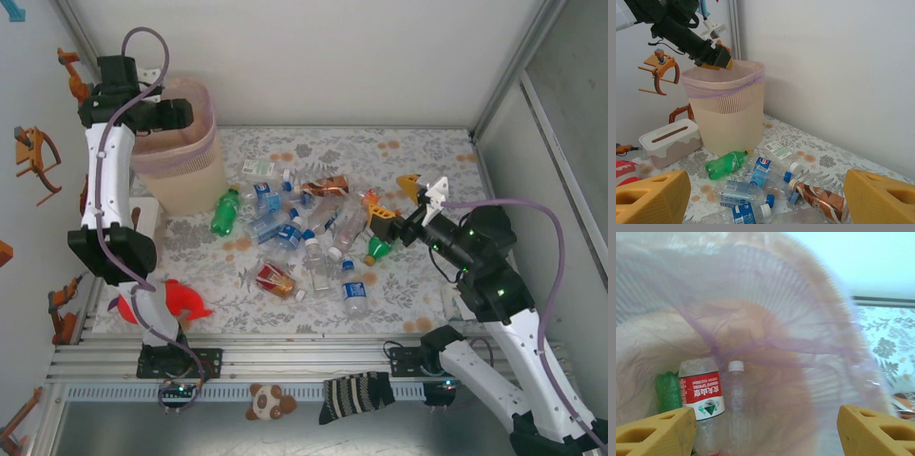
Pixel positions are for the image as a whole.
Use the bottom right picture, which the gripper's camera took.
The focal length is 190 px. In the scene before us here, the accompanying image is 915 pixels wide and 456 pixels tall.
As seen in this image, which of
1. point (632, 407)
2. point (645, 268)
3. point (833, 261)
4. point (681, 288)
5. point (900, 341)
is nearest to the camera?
point (645, 268)

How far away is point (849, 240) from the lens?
1.308ft

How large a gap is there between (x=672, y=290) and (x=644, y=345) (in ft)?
0.30

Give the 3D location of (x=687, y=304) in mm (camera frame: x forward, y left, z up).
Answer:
(209, 85, 43)

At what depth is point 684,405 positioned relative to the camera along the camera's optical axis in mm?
278

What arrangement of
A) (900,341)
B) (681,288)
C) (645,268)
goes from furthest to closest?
(900,341), (681,288), (645,268)

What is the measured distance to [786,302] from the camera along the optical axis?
0.614 feet

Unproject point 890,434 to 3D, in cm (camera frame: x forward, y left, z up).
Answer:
(7.2, -4.7, -3.4)

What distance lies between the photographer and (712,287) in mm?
197

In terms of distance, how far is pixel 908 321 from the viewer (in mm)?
557

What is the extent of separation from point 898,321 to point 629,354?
635mm

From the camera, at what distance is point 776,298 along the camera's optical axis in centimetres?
19.4

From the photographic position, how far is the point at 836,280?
0.16m

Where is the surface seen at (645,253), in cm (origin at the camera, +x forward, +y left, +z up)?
(14.5, 9.2, 6.9)

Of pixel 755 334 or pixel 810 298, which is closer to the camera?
pixel 810 298

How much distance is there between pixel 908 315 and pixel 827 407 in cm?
53.7

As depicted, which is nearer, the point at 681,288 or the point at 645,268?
the point at 645,268

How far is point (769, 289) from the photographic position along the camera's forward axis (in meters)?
0.19

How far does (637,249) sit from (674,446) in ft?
0.47

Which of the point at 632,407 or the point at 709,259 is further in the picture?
the point at 632,407

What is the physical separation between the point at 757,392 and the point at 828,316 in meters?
0.23

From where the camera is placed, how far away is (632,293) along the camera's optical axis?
165 millimetres

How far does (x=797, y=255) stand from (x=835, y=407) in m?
0.14
